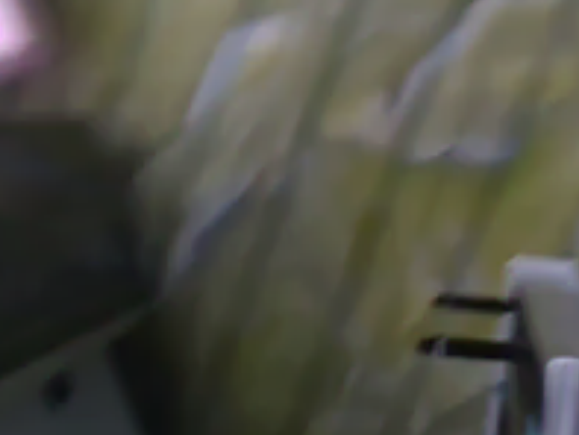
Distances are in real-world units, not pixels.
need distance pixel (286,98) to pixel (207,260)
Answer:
Roughly 7.6cm.
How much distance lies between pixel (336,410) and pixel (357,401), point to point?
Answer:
Around 1.0cm.
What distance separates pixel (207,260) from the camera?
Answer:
Estimated at 56.4cm.
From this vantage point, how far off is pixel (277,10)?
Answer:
That's 54.8cm.
